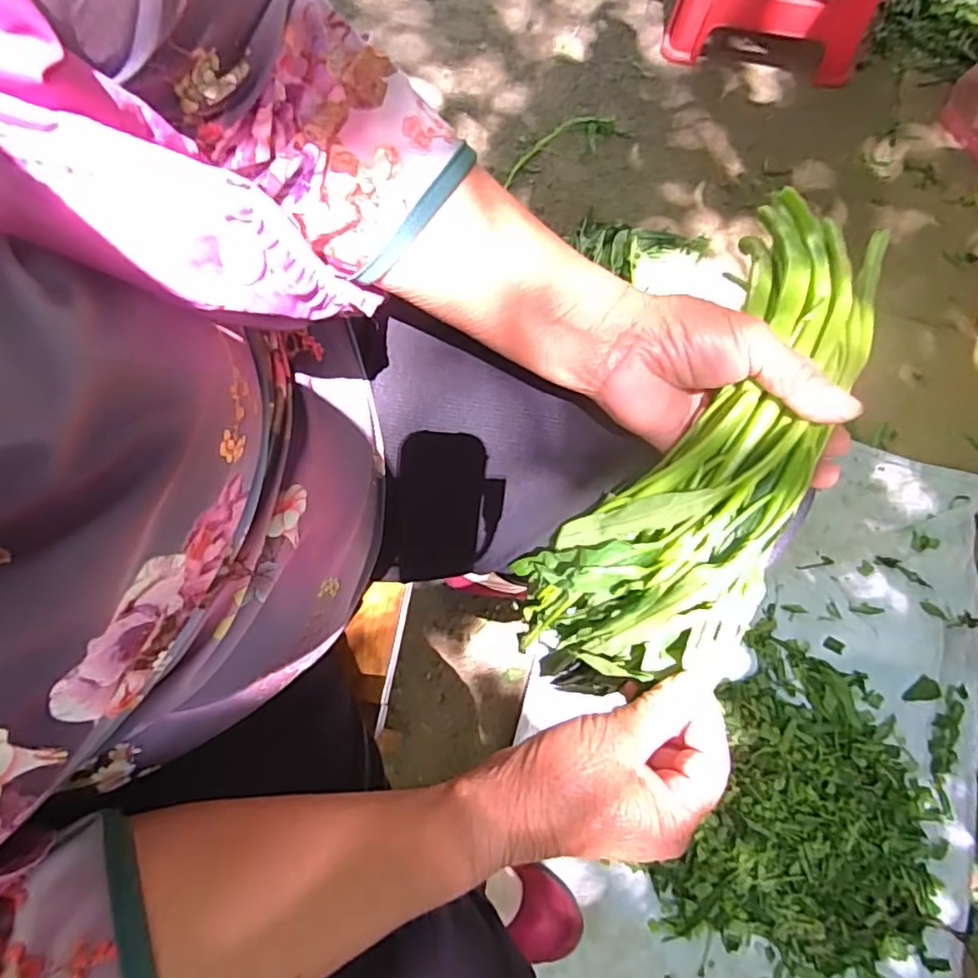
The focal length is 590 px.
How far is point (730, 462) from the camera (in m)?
0.270
